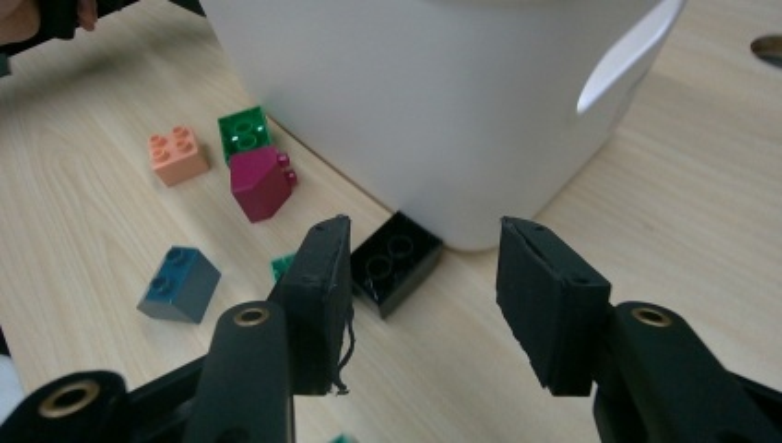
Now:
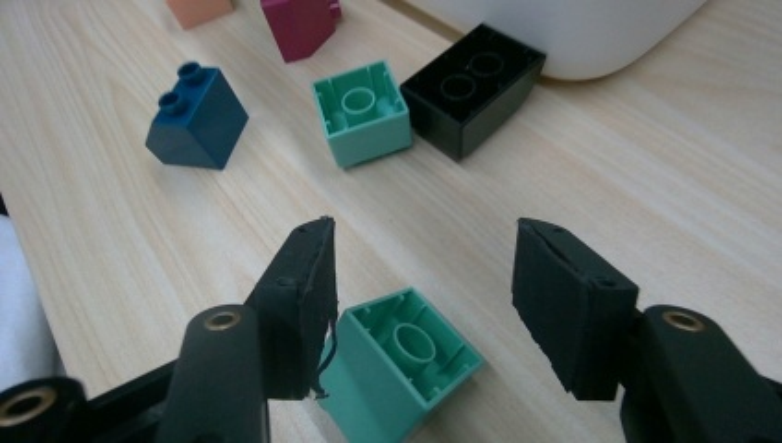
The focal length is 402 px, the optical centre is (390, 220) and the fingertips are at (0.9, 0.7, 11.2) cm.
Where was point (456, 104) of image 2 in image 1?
[378, 282]
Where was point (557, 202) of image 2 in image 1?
[453, 353]
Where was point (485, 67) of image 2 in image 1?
[400, 248]
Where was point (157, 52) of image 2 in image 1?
[145, 208]
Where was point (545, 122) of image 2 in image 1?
[449, 283]
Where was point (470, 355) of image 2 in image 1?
out of view
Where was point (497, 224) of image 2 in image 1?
[409, 372]
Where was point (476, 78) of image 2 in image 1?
[392, 259]
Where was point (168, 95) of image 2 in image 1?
[159, 278]
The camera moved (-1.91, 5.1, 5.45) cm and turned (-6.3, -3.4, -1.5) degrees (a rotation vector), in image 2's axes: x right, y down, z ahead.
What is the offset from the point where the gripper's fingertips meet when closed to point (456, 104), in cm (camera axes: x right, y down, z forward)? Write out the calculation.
In image 1: (378, 282)
Lens distortion: small
With the camera's turn undone = (378, 282) rotated by (6.3, 3.4, 1.5) degrees = (401, 237)
Shift in y = 237 - 104 = 133 px
Pixels from centre = 237 - 220 = 17 px
Depth = (focal length × move down - pixels from centre × move ahead) / shift = (402 × 5.1 - 17 × 5.45) / 133 = (2050.2 - 92.65) / 133 = 1957.55 / 133 = 14.7 cm
Right of the camera = (x - centre x) × depth / focal length = (456 - 390) × 14.7 / 402 = 2.4 cm
Down from the camera = (y - centre y) × depth / focal length = (104 - 220) × 14.7 / 402 = -4.2 cm
From the fingertips = (right, down, depth) - fingertips = (2.4, -4.2, 14.7) - (0.9, 0.7, 11.2) = (1.5, -4.9, 3.5) cm
Would the fingertips close on that exact spot? no
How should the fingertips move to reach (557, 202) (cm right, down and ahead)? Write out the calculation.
In image 1: (453, 353)
Lens distortion: small
With the camera's turn undone = (453, 353) rotated by (6.3, 3.4, 1.5) degrees = (473, 308)
Shift in y = 308 - 202 = 106 px
Pixels from centre = 308 - 220 = 88 px
Depth = (focal length × move down - pixels from centre × move ahead) / shift = (402 × 5.1 - 88 × 5.45) / 106 = (2050.2 - 479.6) / 106 = 1570.6 / 106 = 14.8 cm
Right of the camera = (x - centre x) × depth / focal length = (557 - 390) × 14.8 / 402 = 6.1 cm
Down from the camera = (y - centre y) × depth / focal length = (202 - 220) × 14.8 / 402 = -0.7 cm
From the fingertips = (right, down, depth) - fingertips = (6.1, -0.7, 14.8) - (0.9, 0.7, 11.2) = (5.2, -1.4, 3.6) cm
Would the fingertips close on that exact spot? no
